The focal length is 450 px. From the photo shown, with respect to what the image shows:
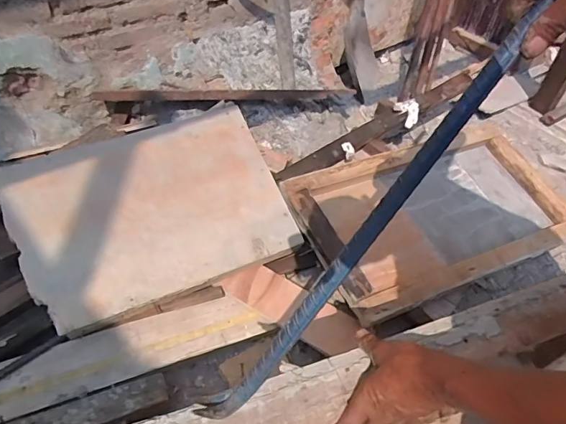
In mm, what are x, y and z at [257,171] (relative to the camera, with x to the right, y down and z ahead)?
(-63, -98, 1092)

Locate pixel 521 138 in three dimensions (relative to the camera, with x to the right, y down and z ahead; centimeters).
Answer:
(85.5, -26.6, 164.1)

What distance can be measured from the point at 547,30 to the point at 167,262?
776 mm

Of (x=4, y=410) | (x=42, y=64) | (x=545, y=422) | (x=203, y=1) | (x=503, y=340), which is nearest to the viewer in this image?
(x=545, y=422)

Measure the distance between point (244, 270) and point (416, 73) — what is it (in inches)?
42.81

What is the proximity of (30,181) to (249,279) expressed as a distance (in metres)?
0.513

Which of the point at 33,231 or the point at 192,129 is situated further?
the point at 192,129

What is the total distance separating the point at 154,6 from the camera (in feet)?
3.799

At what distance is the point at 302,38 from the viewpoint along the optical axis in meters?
1.567

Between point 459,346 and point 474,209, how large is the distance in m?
0.748

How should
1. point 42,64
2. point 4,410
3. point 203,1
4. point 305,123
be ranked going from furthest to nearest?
point 305,123 → point 203,1 → point 42,64 → point 4,410

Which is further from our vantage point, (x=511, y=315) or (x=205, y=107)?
(x=205, y=107)

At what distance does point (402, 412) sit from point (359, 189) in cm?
76.9

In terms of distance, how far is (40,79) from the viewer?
1056mm

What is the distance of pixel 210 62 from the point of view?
53.26 inches

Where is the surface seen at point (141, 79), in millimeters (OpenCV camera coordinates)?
(-399, -374, 1238)

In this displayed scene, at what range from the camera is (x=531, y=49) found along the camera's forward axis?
381 millimetres

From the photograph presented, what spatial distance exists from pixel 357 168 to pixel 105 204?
640 mm

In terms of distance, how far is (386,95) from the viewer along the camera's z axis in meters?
1.798

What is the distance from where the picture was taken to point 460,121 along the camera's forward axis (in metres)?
0.398

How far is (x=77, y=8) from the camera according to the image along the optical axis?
102.1cm

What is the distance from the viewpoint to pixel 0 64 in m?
0.961

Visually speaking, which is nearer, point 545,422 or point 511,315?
point 545,422
